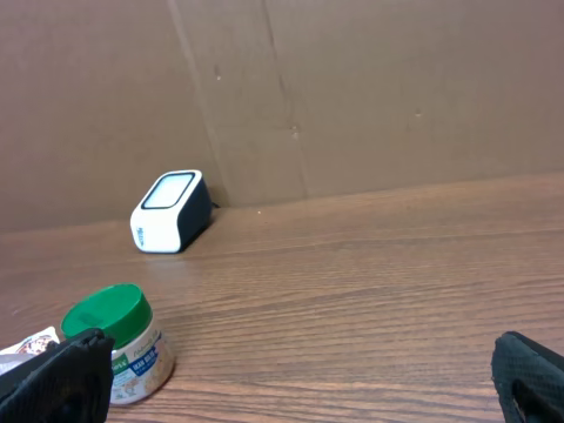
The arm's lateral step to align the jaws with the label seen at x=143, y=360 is 0.142 m left.
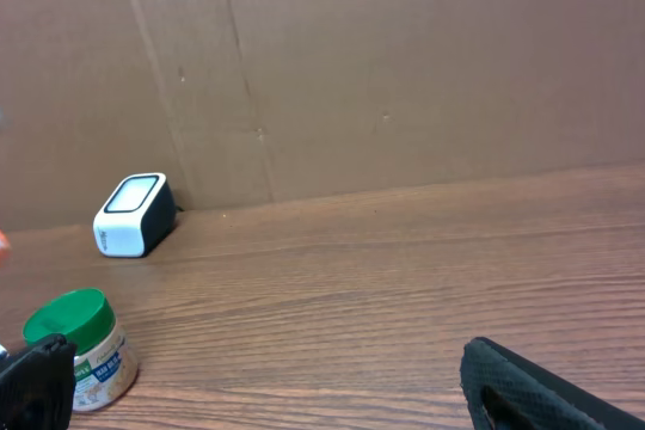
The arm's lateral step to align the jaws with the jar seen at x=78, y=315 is 0.163 m left.
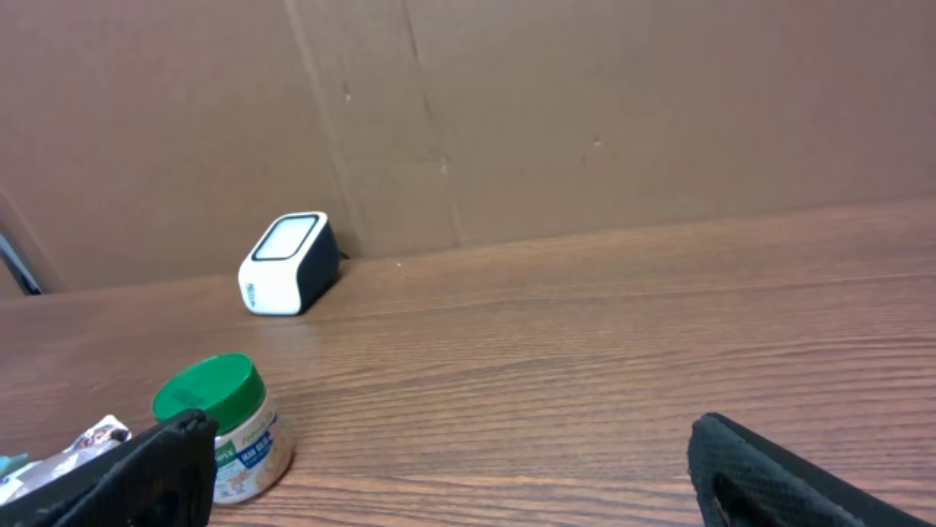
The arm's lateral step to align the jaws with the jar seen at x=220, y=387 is 0.163 m left.
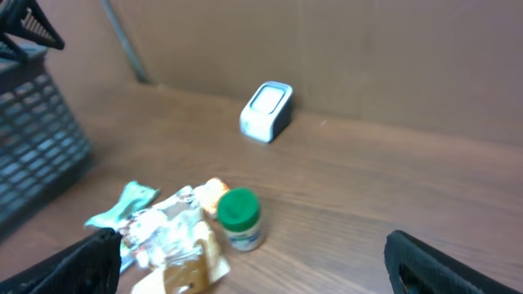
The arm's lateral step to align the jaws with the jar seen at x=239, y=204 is 0.032 m left.
